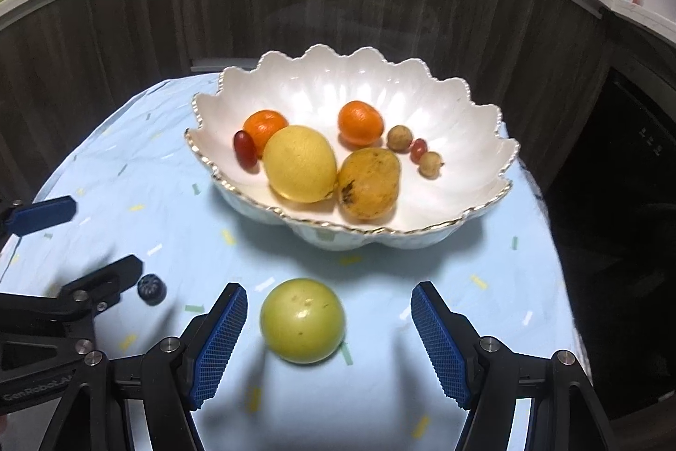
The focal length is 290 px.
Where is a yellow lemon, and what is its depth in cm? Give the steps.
Location: (299, 163)
Endpoints: (299, 125), (299, 202)
Apparent span = 202 - 125 = 77 px
Physical span ≈ 5.6 cm
Depth = focal length * physical span / apparent span = 290 * 5.6 / 77 = 21.1 cm
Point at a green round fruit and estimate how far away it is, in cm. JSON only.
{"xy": [302, 317], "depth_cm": 13.4}
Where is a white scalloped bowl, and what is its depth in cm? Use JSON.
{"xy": [310, 87], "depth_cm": 32.3}
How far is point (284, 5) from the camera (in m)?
0.487
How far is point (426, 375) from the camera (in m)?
0.148
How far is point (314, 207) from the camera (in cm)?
22.4
